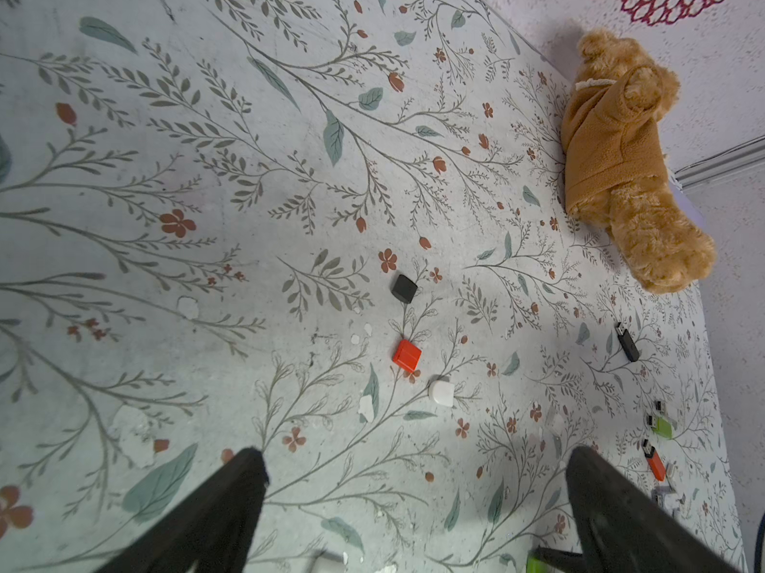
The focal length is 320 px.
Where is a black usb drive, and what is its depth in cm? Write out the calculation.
Pixel: (623, 332)
Edges: (617, 323), (636, 361)
Apparent span = √((636 − 617)² + (361 − 323)²) = 42 px
Real span ≈ 5.6 cm
Distance = focal length × real span / apparent span = 320 × 5.6 / 42 = 42.7 cm
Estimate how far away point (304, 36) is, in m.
0.241
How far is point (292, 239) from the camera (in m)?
0.209
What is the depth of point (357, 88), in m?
0.259
